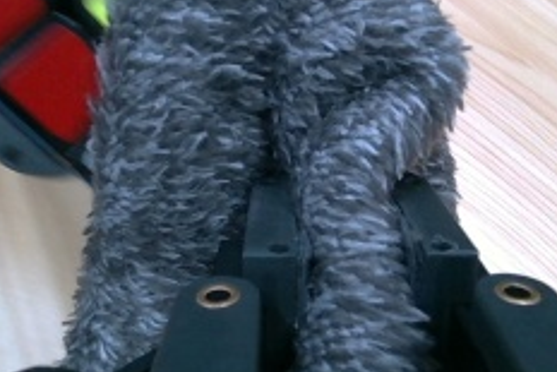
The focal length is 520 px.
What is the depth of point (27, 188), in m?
0.228
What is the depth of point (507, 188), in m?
0.229
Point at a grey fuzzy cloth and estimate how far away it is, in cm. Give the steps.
Pixel: (282, 51)
Edges: (93, 160), (453, 178)
Span in pixels = √((453 - 93)² + (178 - 160)²) = 360 px
Physical span ≈ 6.9 cm
Depth = focal length × physical span / span in pixels = 520 × 6.9 / 360 = 10.0 cm
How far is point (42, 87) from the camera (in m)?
0.115
